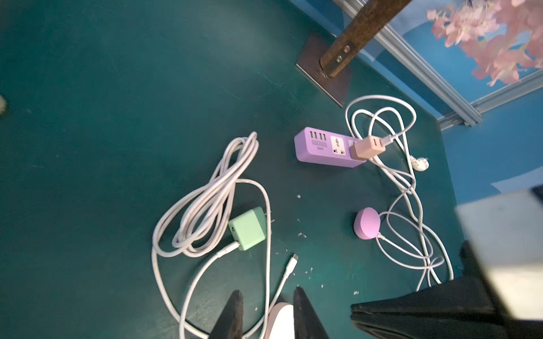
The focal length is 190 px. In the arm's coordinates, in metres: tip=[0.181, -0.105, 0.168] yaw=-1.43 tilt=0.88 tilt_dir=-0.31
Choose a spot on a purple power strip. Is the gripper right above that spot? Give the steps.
Purple power strip: at (323, 147)
Going straight down, the gripper lands at: (207, 266)
Offset right in the picture ≈ 0.174 m
Offset up in the picture ≈ 0.172 m
Picture right, in the arm's axes = (cos(yaw), sin(yaw)) = (cos(-1.43), sin(-1.43)) = (0.140, -0.990)
Picture up, in the arm's axes = (-sin(yaw), cos(yaw)) = (0.990, 0.140)
Move = offset right × picture right + offset up × picture up = 0.174 × (0.140, -0.990) + 0.172 × (0.990, 0.140) = (0.195, -0.148) m
Target = tip + move = (0.181, -0.105) + (0.195, -0.148) = (0.376, -0.253) m
Distance to move = √(0.195² + (-0.148)²) = 0.245 m
Lined up (within 0.02 m)? 0.245 ≥ 0.02, so no
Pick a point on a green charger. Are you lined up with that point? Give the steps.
Green charger: at (247, 226)
Going straight down, the gripper lands at: (207, 266)
Offset right in the picture ≈ 0.041 m
Offset up in the picture ≈ 0.043 m
Picture right, in the arm's axes = (cos(yaw), sin(yaw)) = (cos(-1.43), sin(-1.43)) = (0.140, -0.990)
Picture up, in the arm's axes = (-sin(yaw), cos(yaw)) = (0.990, 0.140)
Move = offset right × picture right + offset up × picture up = 0.041 × (0.140, -0.990) + 0.043 × (0.990, 0.140) = (0.048, -0.035) m
Target = tip + move = (0.181, -0.105) + (0.048, -0.035) = (0.229, -0.140) m
Distance to move = √(0.048² + (-0.035)²) = 0.059 m
Lined up (within 0.02 m)? 0.059 ≥ 0.02, so no
